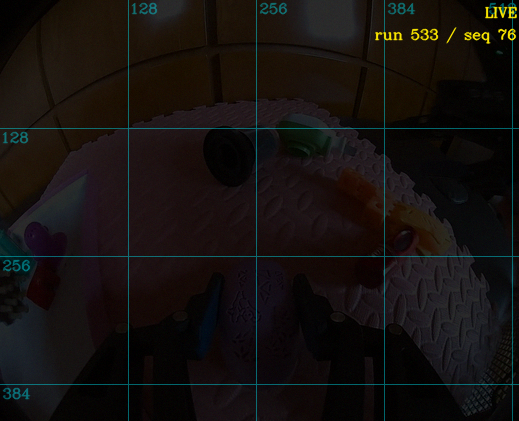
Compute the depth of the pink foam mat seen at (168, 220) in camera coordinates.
~16.1 centimetres
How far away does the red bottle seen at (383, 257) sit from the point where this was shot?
~11.0 centimetres
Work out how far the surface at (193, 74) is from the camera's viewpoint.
~29.6 centimetres
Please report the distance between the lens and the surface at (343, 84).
~38.4 centimetres
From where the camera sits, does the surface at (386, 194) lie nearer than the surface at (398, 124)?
no
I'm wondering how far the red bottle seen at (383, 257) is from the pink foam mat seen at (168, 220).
~16.8 centimetres
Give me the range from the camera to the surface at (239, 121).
~29.0 centimetres
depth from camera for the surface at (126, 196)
~18.0 centimetres
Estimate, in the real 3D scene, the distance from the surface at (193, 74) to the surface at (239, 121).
~16.6 centimetres
